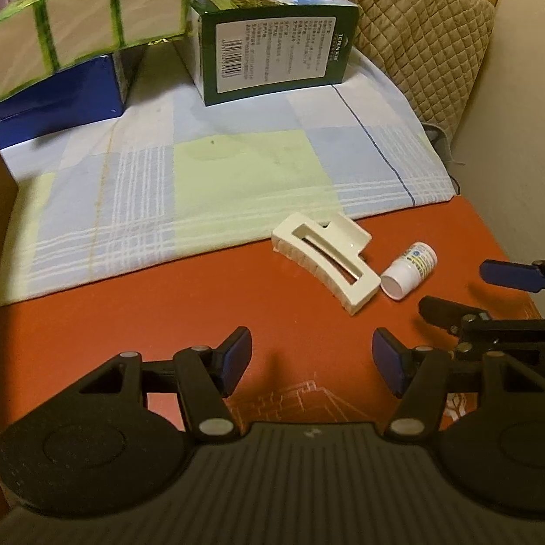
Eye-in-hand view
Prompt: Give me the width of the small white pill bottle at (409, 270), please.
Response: 2.8 cm

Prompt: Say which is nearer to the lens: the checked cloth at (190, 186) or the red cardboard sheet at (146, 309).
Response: the red cardboard sheet

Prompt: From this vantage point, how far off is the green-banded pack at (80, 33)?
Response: 21.8 cm

